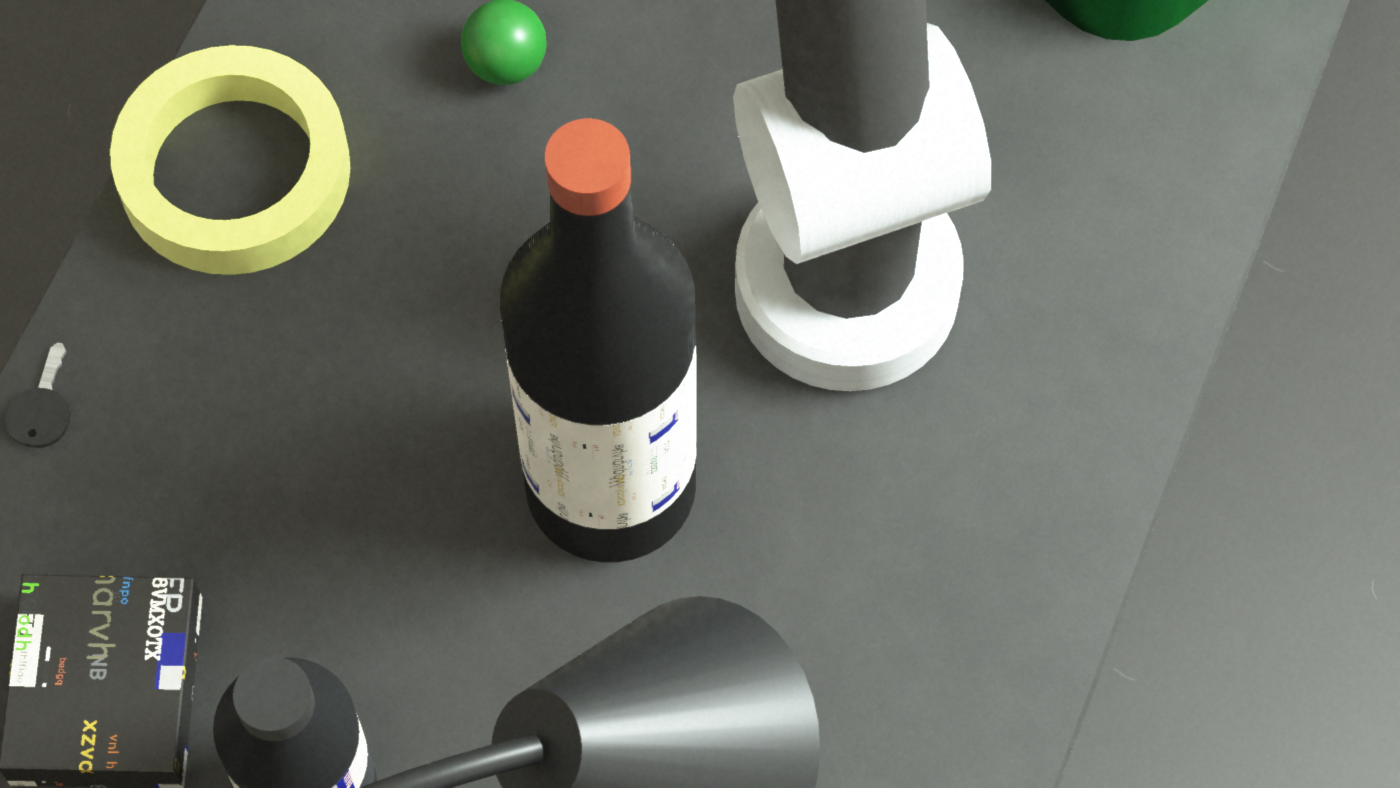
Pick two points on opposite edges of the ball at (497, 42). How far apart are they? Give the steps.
True size: about 3.9 cm
Endpoints: (461, 42), (545, 42)
Apparent size = 545 - 461 = 84 px
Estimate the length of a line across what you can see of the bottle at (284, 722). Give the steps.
True size: about 5.7 cm
Endpoints: (214, 722), (359, 722)
Apparent size = 359 - 214 = 145 px
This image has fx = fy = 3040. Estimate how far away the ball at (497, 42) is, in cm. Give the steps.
Distance from the camera = focal length * true size / apparent size = 3040 * 3.9 / 84 = 141.1 cm
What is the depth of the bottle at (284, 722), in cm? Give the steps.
Distance from the camera = focal length * true size / apparent size = 3040 * 5.7 / 145 = 119.5 cm
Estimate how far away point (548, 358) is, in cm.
115.8
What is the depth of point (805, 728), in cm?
106.0
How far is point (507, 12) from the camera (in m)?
1.40
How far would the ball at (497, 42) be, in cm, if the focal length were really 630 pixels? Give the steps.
Distance from the camera = focal length * true size / apparent size = 630 * 3.9 / 84 = 29.2 cm
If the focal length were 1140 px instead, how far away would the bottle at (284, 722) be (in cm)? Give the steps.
Distance from the camera = focal length * true size / apparent size = 1140 * 5.7 / 145 = 44.8 cm
